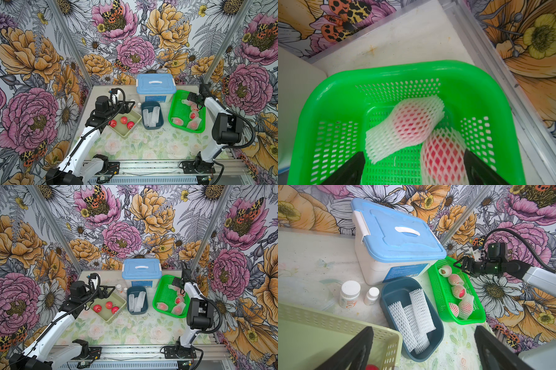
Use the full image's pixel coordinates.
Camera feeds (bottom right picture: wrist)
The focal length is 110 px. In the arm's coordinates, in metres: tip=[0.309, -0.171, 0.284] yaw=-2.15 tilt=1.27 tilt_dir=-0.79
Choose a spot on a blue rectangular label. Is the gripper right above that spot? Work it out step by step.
Blue rectangular label: at (401, 273)
Going straight down, the gripper lands at: (365, 360)
Error right in the image ~ 0.033 m
Error up in the image ~ 0.249 m
Image right, in the arm's axes = (cos(yaw), sin(yaw)) = (cos(-2.15), sin(-2.15)) = (-0.547, -0.837)
Image up, in the arm's axes = (-sin(yaw), cos(yaw)) = (0.837, -0.547)
Move = error right * image right + error up * image up = 0.033 * (-0.547, -0.837) + 0.249 * (0.837, -0.547) = (0.190, -0.164) m
Target = tip + move = (0.309, -0.171) + (0.190, -0.164) = (0.499, -0.335) m
Distance to move = sqrt(0.190**2 + (-0.164)**2) = 0.251 m
Lined up (within 0.02 m)? 0.251 >= 0.02, so no
